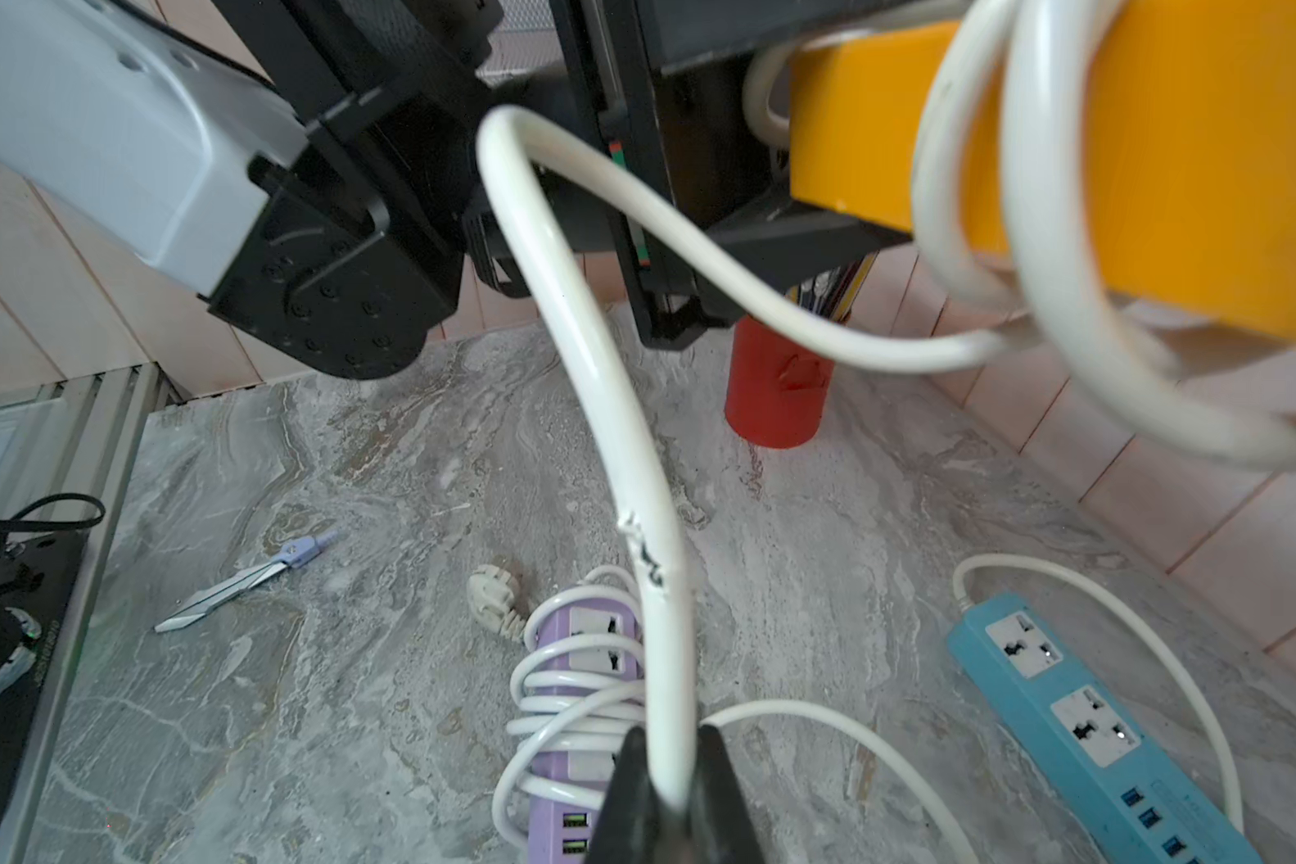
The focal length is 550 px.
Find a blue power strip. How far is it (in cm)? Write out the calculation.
Location: (1176, 849)
Edges: (1060, 792), (1137, 724)
Span in the image = sqrt((1137 - 1060)^2 + (792 - 724)^2) = 103 px
Real span: about 5.6 cm
Distance from the camera = focal length * real span / span in the image = 550 * 5.6 / 103 = 29.9 cm
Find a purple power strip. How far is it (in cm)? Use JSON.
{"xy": [559, 825], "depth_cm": 24.9}
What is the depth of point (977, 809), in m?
0.310
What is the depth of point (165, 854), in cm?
28.4
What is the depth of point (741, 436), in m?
0.512
